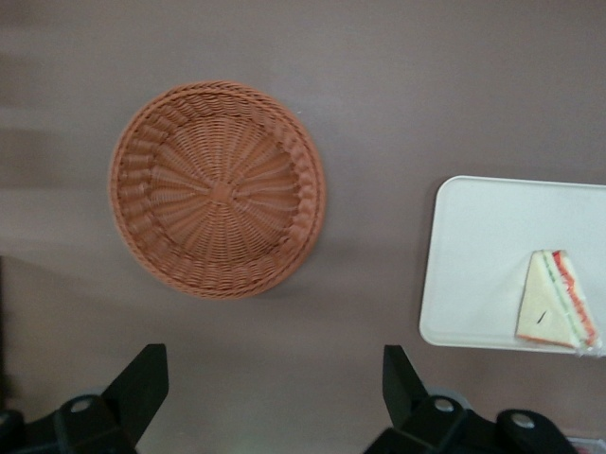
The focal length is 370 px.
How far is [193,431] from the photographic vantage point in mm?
621

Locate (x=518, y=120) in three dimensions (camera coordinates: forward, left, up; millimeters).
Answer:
(524, -306, 160)

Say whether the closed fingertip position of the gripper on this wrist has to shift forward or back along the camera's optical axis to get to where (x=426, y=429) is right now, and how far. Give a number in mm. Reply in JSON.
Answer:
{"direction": "back", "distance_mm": 71}

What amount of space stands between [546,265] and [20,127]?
2.633 feet

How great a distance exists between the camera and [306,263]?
56.5 centimetres

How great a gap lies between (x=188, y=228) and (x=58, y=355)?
316 mm

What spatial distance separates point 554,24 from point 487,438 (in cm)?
60.3

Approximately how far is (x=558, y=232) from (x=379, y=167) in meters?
0.290

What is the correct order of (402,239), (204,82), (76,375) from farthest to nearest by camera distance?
(76,375), (402,239), (204,82)

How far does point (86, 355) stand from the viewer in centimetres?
59.8

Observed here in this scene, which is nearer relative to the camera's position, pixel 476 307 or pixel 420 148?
pixel 420 148

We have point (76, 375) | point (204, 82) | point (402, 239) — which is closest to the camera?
point (204, 82)

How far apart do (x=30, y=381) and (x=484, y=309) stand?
74.9cm

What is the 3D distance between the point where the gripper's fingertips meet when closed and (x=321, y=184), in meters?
0.343

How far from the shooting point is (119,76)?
519 millimetres

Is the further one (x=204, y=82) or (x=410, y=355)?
(x=410, y=355)

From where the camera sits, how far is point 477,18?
1.642ft

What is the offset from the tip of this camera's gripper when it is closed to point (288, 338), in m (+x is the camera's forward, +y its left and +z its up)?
(0.425, 0.016, -0.118)

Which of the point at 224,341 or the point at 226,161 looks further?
the point at 224,341

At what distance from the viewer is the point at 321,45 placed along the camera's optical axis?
0.509 meters

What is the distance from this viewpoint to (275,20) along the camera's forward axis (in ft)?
1.653

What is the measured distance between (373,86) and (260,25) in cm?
17.8

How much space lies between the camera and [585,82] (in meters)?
0.514

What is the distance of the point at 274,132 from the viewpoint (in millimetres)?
509

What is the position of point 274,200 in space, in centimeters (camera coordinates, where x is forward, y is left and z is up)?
(53.3, 4.6, 4.5)

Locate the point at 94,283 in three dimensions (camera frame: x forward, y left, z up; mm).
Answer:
(576, 333, -81)

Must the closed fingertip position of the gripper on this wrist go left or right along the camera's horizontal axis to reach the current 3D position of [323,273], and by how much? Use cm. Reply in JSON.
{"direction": "right", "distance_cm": 4.0}
